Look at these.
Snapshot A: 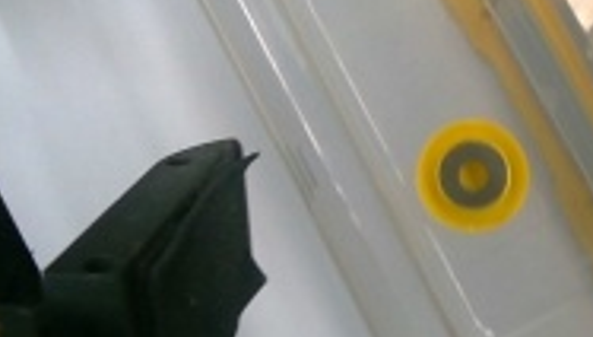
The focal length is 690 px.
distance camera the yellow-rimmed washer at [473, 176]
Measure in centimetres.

38.7 cm

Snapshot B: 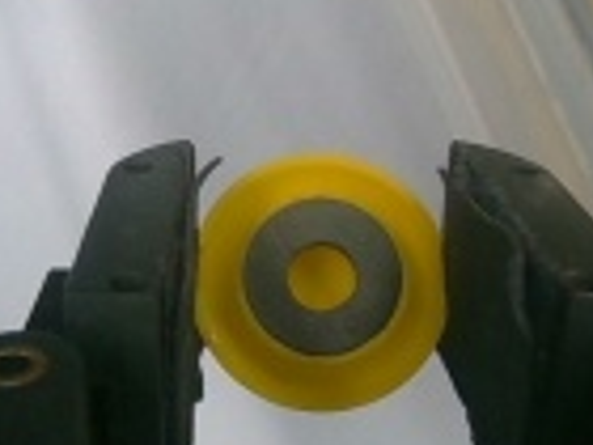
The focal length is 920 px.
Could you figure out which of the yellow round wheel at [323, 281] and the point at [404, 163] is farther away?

The point at [404, 163]

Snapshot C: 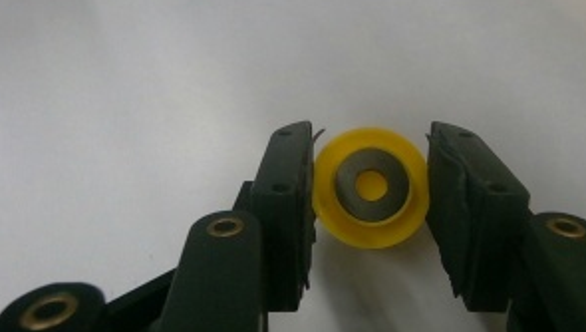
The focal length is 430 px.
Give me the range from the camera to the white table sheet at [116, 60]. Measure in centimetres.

15.5 cm

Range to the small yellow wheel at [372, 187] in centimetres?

8.9 cm

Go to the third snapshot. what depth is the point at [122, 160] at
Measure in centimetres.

13.7 cm

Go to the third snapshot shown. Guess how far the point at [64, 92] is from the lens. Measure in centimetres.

15.0 cm

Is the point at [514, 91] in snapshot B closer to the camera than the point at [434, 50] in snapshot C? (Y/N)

N

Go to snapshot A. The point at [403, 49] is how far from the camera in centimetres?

39.9 cm

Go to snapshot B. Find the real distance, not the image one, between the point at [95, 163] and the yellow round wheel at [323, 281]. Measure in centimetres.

32.5 cm

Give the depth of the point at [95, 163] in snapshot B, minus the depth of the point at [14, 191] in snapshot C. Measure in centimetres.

26.6 cm

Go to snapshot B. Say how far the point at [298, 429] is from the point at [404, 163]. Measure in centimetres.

12.5 cm

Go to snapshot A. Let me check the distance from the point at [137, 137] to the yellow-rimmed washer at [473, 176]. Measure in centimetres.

19.3 cm

